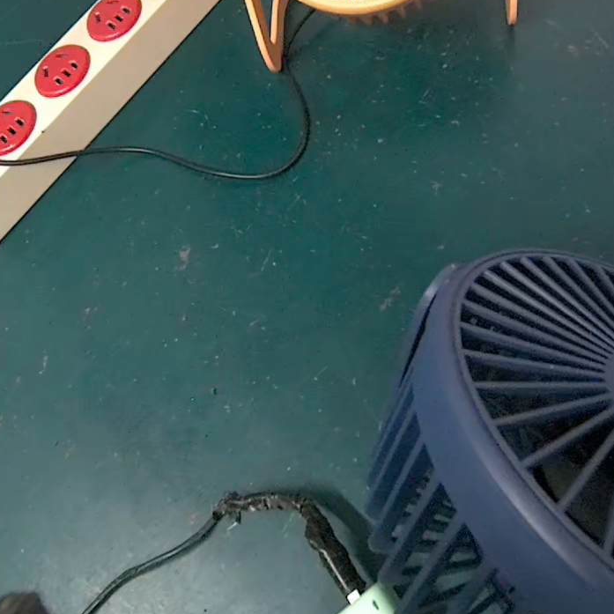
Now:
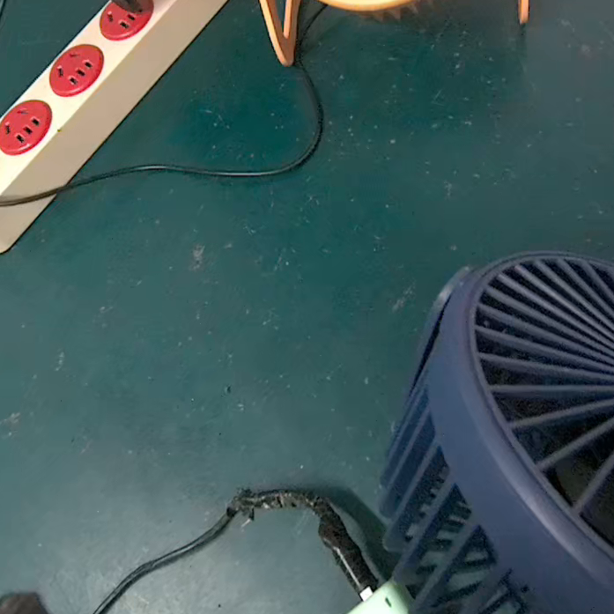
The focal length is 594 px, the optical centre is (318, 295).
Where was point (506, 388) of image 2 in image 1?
[491, 385]
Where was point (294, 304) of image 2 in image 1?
[281, 305]
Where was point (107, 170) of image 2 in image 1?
[92, 170]
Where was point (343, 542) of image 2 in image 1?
[330, 544]
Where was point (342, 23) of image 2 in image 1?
[329, 27]
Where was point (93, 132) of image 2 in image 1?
[80, 132]
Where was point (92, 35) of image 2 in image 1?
[79, 36]
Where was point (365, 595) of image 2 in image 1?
[352, 598]
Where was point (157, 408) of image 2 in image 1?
[142, 410]
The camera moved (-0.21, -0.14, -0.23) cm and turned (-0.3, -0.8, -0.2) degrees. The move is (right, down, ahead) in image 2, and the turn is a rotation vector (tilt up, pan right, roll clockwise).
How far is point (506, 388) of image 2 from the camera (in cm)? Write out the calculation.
Same point in image 1: (491, 385)
Lens distortion: small
Without the rotation = (491, 385) rotated by (0.3, 0.8, 0.2) degrees = (500, 383)
Parallax in x = 500 - 506 = -6 px, too small to triangulate
Depth by eye: about 15.0 cm
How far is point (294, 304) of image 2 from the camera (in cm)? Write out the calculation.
Same point in image 1: (281, 305)
Lens distortion: small
Without the rotation = (281, 305) rotated by (0.3, 0.8, 0.2) degrees = (289, 302)
Parallax in x = 289 - 294 = -5 px, too small to triangulate
Depth by eye: about 30.2 cm
